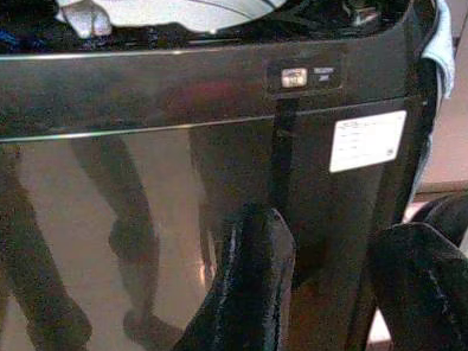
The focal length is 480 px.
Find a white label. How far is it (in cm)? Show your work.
Location: (367, 140)
Opposite edges: (332, 147), (401, 136)
Span in pixels = √((401 - 332)² + (147 - 136)²) = 70 px
Actual span ≈ 5.7 cm
Depth = focal length · actual span / span in pixels = 480 · 5.7 / 70 = 39.1 cm
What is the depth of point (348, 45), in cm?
32.7
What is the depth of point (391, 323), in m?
0.091
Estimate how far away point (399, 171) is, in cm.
40.8
